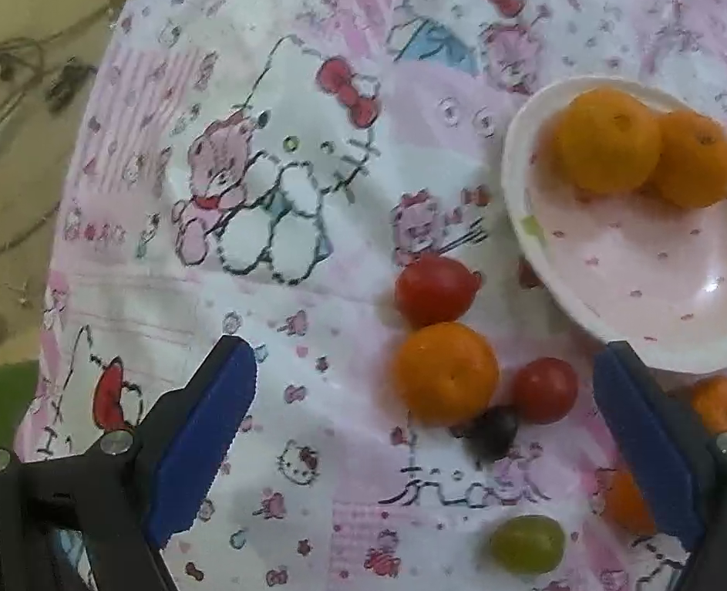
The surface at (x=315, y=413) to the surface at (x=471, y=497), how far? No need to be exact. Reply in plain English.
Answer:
It comes to 3 inches.
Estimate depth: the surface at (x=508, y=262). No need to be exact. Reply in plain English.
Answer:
The surface at (x=508, y=262) sits about 9 inches away.
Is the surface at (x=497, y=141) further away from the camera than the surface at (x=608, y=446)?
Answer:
yes
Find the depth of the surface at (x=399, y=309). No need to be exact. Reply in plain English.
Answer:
Its depth is about 9 inches.
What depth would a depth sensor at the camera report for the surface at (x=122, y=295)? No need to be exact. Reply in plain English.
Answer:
It's roughly 9 inches from the lens.
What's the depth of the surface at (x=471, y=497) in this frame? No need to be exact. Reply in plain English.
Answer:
I'd say 8 inches.
